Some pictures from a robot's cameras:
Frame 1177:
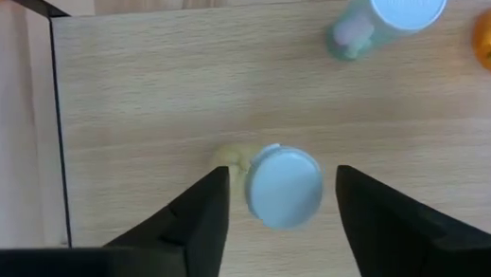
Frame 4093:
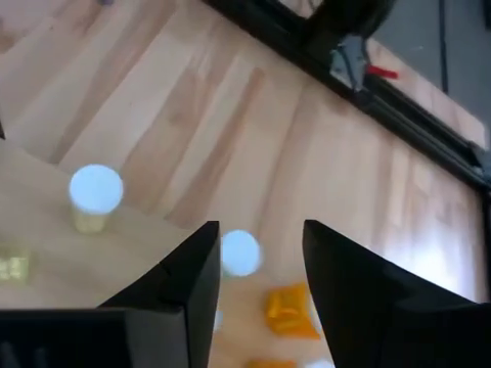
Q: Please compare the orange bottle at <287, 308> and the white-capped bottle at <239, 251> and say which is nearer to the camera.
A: the white-capped bottle
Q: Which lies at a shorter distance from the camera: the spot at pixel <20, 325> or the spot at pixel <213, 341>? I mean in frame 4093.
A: the spot at pixel <20, 325>
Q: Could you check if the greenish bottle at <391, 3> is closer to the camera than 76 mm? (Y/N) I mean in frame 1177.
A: N
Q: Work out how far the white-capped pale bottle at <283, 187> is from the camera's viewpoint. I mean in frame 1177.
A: 102 mm
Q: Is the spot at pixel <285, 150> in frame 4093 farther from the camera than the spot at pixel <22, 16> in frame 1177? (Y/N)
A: Y
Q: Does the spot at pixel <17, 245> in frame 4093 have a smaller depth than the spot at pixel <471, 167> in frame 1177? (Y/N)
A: N
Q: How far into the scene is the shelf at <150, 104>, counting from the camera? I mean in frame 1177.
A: 160 mm
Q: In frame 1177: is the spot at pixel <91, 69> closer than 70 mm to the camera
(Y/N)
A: N
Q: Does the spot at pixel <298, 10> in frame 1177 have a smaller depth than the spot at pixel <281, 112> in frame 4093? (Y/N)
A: Y
